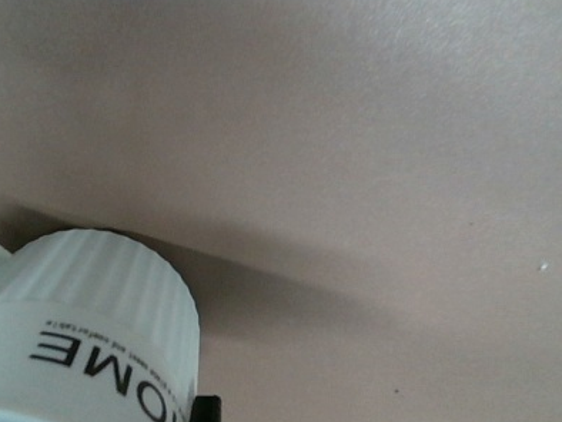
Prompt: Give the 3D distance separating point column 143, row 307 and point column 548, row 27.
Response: 140 mm

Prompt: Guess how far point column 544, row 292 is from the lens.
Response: 200 mm

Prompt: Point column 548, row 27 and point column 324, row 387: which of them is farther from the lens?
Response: point column 324, row 387

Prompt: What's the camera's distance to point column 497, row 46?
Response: 167 mm

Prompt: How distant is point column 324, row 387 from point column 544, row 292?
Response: 85 mm

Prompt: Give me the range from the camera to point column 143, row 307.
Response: 151 mm

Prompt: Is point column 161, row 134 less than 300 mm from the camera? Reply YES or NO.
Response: YES

